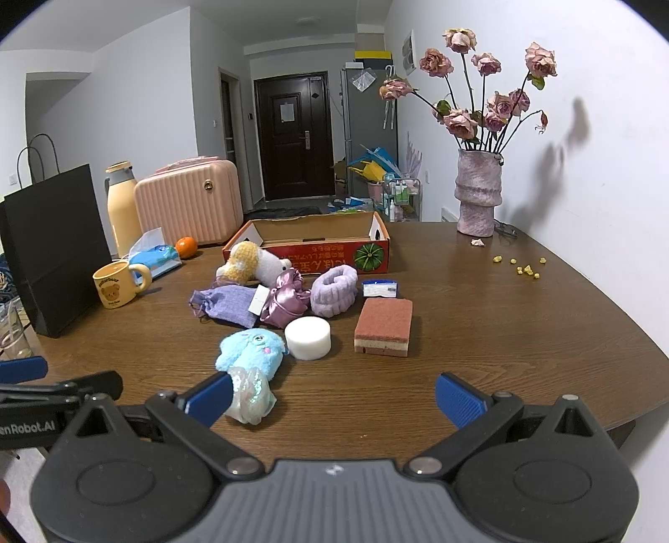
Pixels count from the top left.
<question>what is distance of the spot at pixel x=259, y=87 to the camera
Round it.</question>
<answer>around 400 cm</answer>
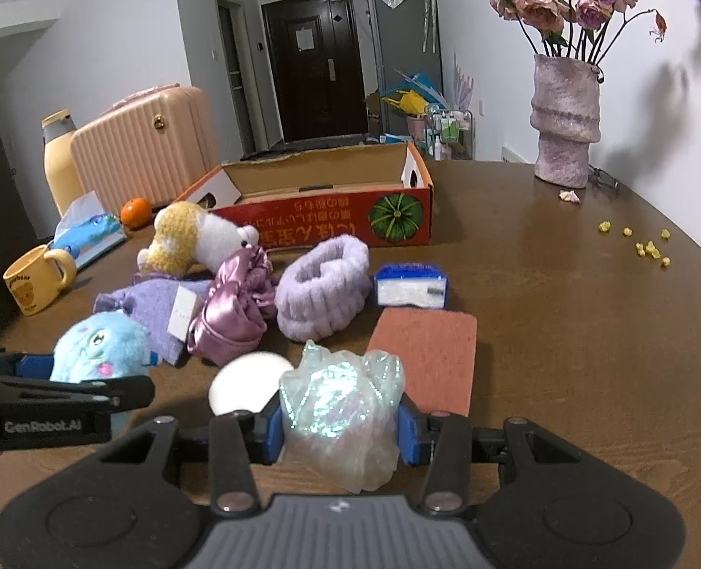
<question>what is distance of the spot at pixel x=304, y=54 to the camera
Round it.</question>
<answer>around 397 cm</answer>
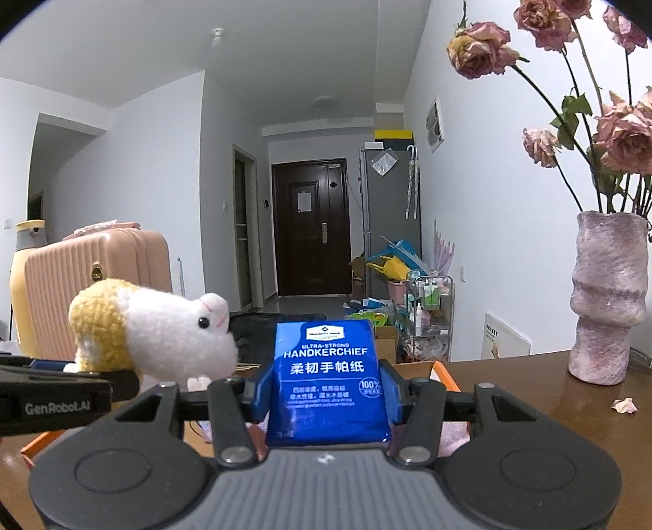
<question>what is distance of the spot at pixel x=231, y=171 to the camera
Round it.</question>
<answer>around 314 cm</answer>
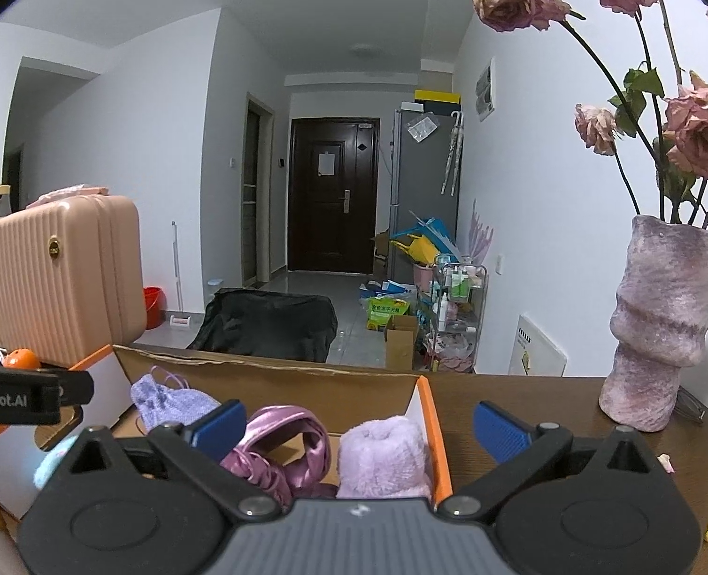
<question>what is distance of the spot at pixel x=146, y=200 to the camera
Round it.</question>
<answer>around 248 cm</answer>
